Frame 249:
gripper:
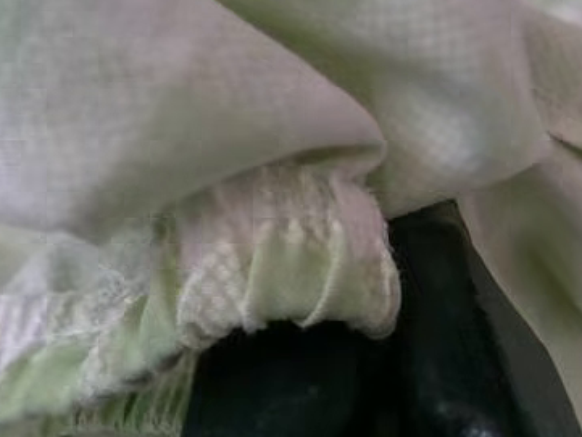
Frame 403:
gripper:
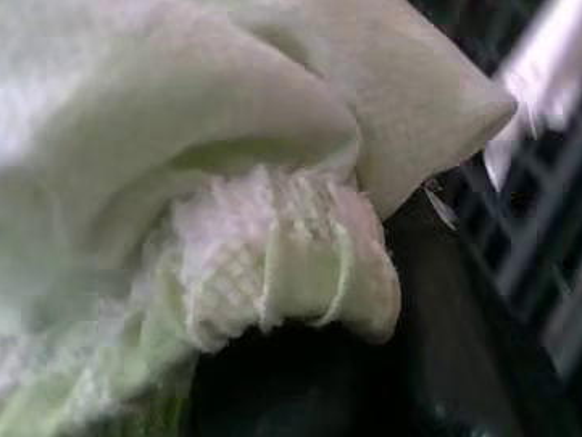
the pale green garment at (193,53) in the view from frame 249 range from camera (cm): 6
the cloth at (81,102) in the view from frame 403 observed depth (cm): 6
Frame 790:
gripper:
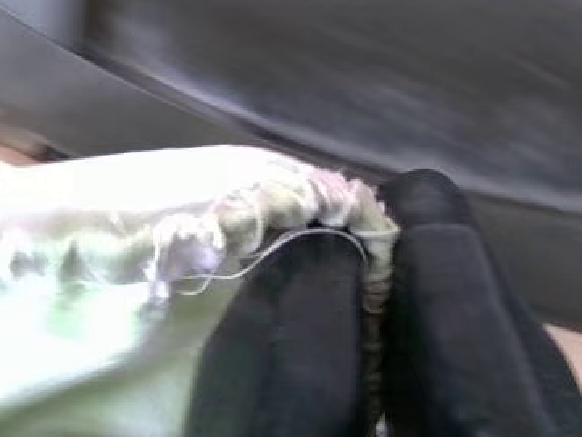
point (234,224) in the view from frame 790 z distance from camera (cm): 8
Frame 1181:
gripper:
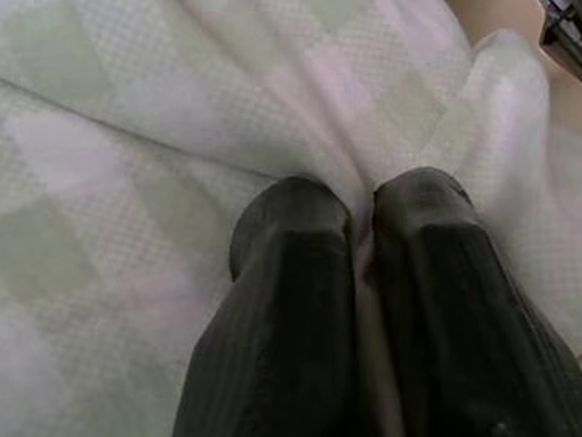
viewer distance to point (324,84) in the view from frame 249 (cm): 6
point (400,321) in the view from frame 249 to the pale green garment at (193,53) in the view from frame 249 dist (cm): 3
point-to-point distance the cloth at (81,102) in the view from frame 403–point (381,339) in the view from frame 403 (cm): 3
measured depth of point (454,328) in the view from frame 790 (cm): 6
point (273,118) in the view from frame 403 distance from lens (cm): 6
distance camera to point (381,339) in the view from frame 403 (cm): 6
